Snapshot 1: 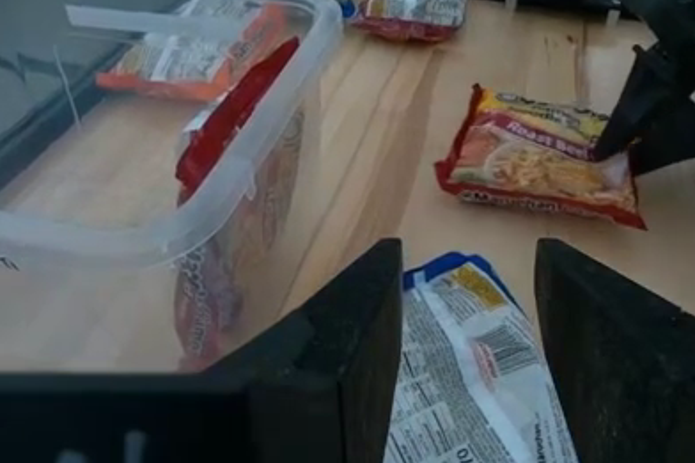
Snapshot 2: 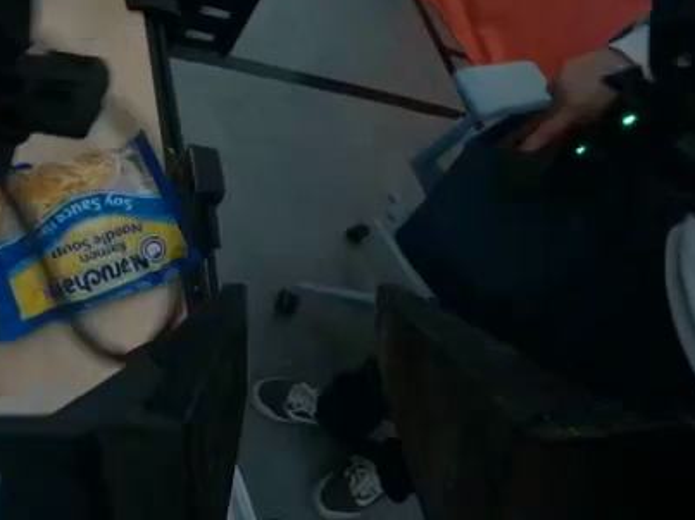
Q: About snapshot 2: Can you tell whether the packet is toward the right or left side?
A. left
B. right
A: A.
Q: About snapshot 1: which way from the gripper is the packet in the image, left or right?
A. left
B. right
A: B.
